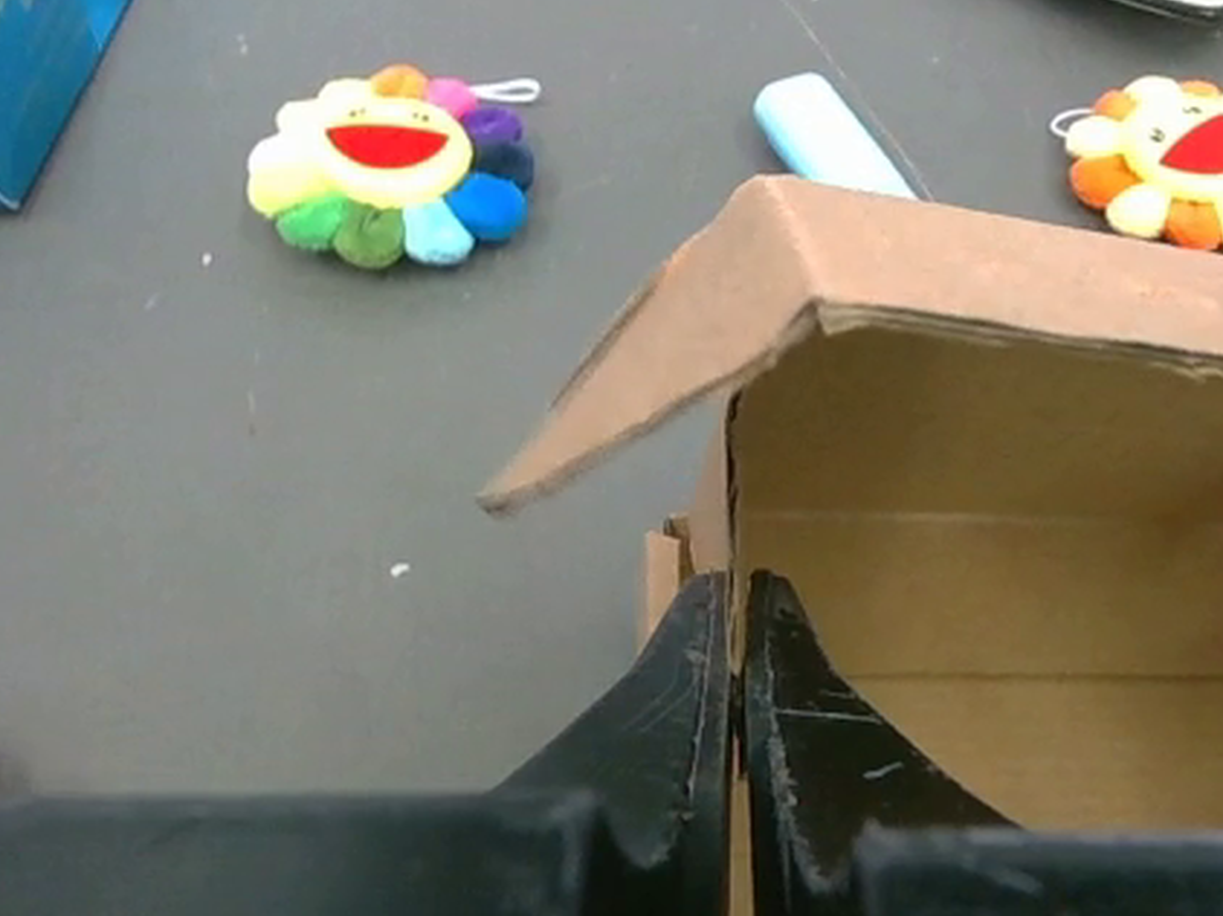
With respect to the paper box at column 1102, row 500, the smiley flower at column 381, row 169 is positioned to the left in the frame.
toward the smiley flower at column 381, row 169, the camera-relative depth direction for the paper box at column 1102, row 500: farther
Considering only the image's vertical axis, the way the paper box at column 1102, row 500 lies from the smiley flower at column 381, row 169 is down.
